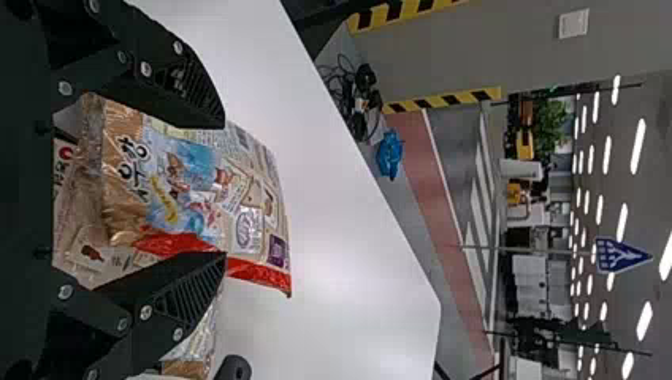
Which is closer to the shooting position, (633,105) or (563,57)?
(563,57)

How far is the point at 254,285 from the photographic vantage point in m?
0.412

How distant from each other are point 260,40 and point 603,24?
198.0 centimetres

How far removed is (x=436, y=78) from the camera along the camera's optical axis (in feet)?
7.089

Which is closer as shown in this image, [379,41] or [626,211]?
[379,41]

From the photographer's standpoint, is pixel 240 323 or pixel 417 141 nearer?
pixel 240 323

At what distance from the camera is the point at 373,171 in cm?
232.8

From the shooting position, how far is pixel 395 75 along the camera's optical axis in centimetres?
224.6

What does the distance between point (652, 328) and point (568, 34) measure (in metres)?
6.576

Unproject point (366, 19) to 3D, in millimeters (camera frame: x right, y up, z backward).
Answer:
(152, 1011, -2051)

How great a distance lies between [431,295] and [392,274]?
0.327m

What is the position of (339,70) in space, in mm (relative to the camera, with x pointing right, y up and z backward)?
(-9, 699, -2032)

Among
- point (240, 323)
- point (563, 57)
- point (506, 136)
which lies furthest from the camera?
point (506, 136)

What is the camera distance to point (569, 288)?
10.728 metres

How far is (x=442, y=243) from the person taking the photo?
4047 millimetres

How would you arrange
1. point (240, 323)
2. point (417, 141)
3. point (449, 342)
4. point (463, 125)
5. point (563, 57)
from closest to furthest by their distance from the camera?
point (240, 323) → point (563, 57) → point (417, 141) → point (449, 342) → point (463, 125)

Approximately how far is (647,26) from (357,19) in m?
1.450

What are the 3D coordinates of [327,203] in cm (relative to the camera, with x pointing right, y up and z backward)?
(-2.2, -2.3, -54.2)

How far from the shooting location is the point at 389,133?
8.011ft

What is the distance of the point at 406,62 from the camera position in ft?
7.096

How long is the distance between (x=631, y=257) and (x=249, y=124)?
4.586 m

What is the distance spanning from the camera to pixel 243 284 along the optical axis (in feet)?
1.298

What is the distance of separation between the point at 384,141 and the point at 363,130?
28.3cm
